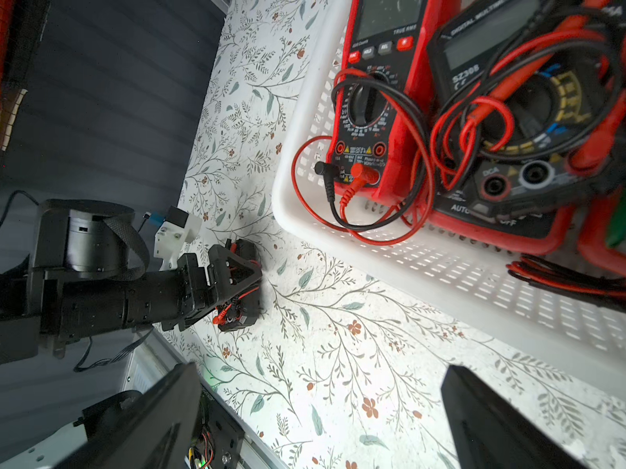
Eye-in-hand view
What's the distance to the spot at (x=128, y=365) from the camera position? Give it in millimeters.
642 millimeters
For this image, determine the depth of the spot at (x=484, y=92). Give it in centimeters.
12.6 centimeters
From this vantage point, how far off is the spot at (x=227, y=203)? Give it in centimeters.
49.2 centimeters
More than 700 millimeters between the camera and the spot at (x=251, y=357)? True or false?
false
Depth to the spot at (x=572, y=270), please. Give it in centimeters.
17.9 centimeters
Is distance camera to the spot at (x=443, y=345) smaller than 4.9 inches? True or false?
false
